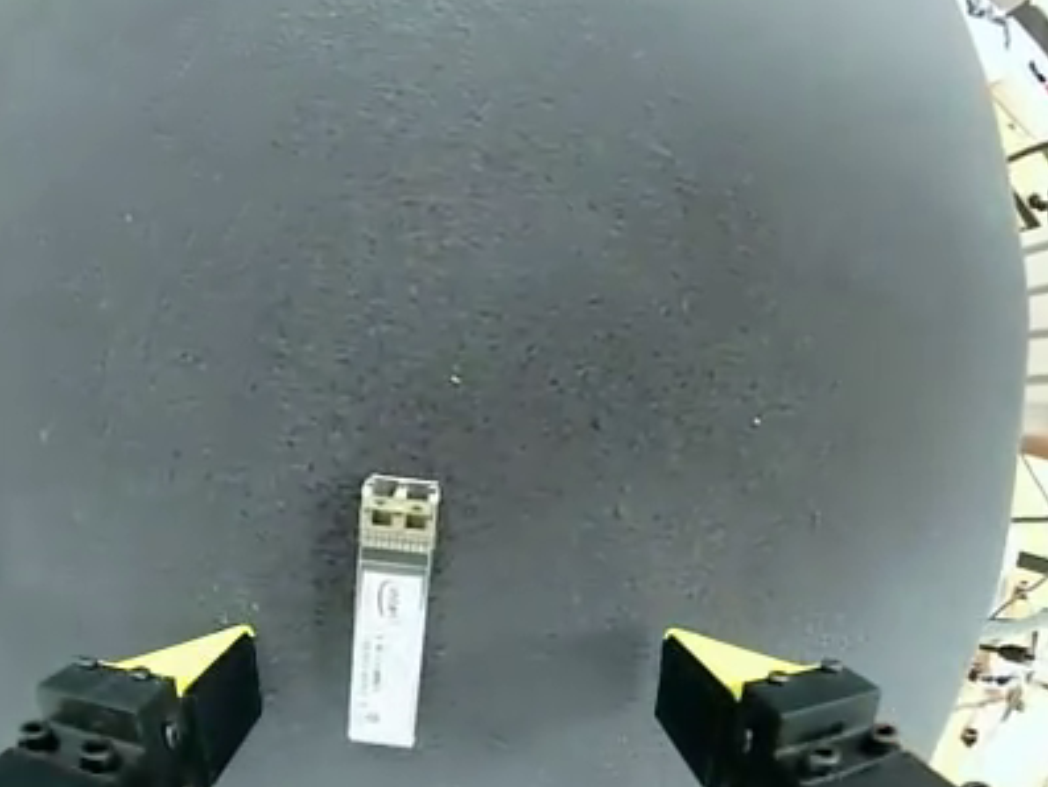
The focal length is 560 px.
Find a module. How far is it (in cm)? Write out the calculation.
Pixel: (392, 645)
Edge pixels: (354, 608), (425, 613)
Apparent size = √((425 − 354)² + (613 − 608)²) = 71 px
True size ≈ 1.4 cm
Distance from the camera = focal length × true size / apparent size = 560 × 1.4 / 71 = 11.0 cm
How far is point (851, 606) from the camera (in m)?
0.11
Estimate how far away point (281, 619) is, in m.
0.11
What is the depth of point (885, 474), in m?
0.11
